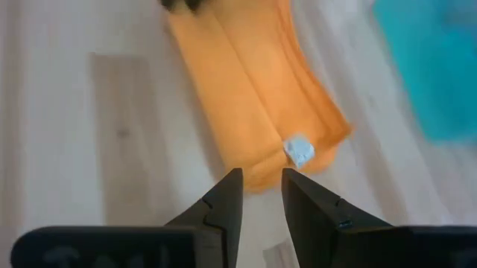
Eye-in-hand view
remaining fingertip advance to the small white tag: 75 mm
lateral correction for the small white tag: Right
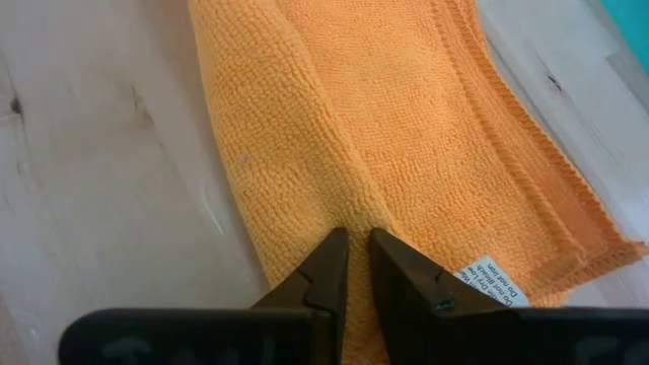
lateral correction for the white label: Right
